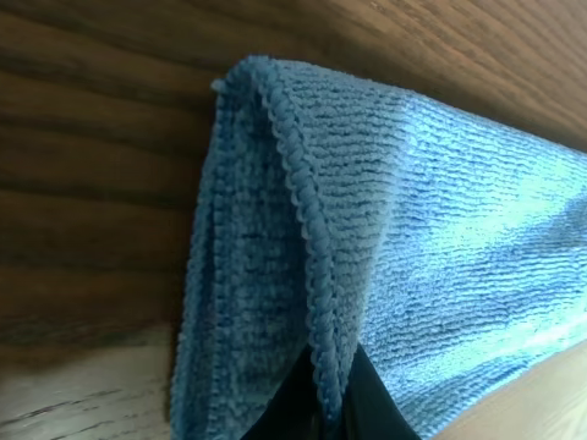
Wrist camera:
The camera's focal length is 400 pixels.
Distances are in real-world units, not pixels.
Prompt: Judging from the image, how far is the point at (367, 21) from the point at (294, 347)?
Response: 8.8 cm.

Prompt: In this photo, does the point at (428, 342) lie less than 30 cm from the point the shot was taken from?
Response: Yep.

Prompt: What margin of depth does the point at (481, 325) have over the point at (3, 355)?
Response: 6.2 cm.

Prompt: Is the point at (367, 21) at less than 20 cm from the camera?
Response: Yep.

